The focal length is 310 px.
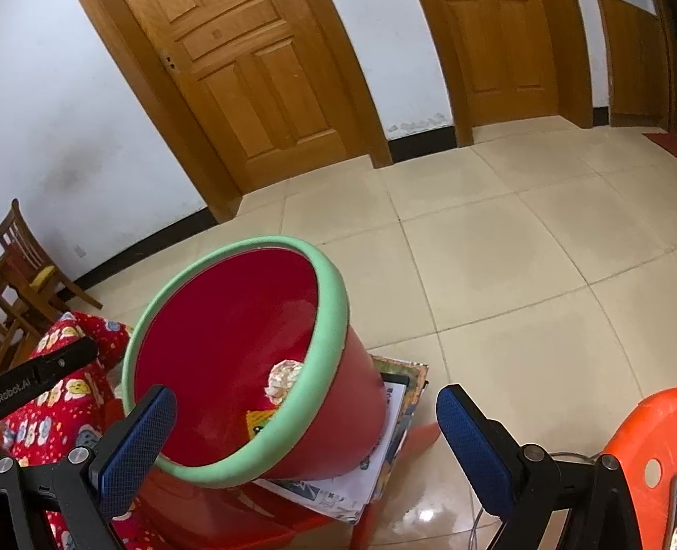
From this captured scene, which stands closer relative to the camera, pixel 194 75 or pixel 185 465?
pixel 185 465

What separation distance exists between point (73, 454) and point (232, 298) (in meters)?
0.317

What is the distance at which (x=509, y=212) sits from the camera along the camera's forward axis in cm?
98.9

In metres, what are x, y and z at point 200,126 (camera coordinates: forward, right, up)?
(1.443, -0.726, 0.825)

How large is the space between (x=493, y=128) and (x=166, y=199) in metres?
1.848

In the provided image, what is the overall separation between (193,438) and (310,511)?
19.1 centimetres

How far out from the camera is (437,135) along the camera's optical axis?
1359mm

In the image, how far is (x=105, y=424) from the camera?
0.212 m

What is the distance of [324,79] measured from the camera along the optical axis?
1341 millimetres

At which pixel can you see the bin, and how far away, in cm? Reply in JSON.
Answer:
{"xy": [337, 315], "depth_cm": 20.2}

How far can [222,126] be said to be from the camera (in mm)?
1473

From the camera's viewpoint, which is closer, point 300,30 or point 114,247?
point 300,30

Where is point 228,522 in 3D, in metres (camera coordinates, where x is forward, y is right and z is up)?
(0.228, -0.105, -0.250)

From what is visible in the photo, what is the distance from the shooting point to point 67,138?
3.647 ft

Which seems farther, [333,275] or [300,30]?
[300,30]

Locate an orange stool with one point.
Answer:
[645,437]

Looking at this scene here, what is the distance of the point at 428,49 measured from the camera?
3.510ft

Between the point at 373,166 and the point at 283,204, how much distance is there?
49.3 cm

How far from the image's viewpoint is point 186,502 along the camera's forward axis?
0.223 metres
